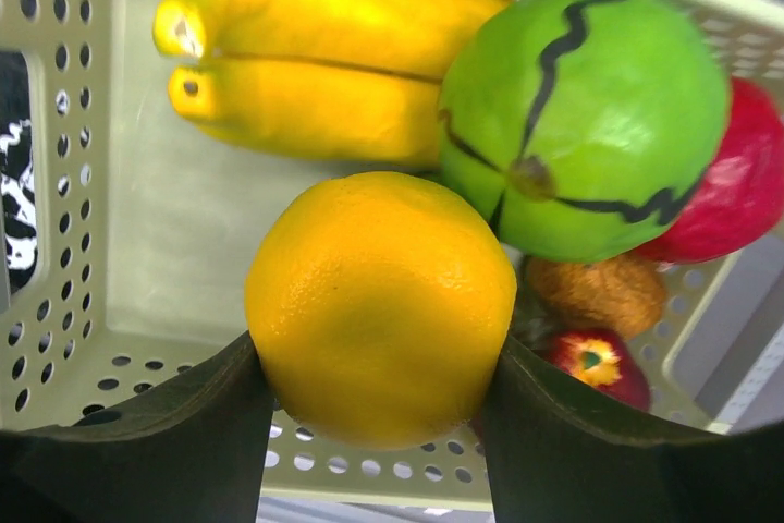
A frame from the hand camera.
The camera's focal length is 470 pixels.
Suppose someone stood far beyond both objects, looking straight back toward the camera. Which would be farther from them, the red fruit at 737,206 or the round green fruit at 584,106? the round green fruit
Would a left-to-right scan of this photo reach the yellow fruit at 381,283 before the round green fruit at 584,106? yes
Which object has less sideways clearance from the picture's right border, the yellow fruit at 381,283 or the red fruit at 737,206? the red fruit
Are both of these false from the camera's view: 'the round green fruit at 584,106 is left of the gripper' and 'the gripper is right of the round green fruit at 584,106'? yes
Would it be wrong to say the gripper is to the right of the red fruit at 737,206 in the wrist camera image? yes
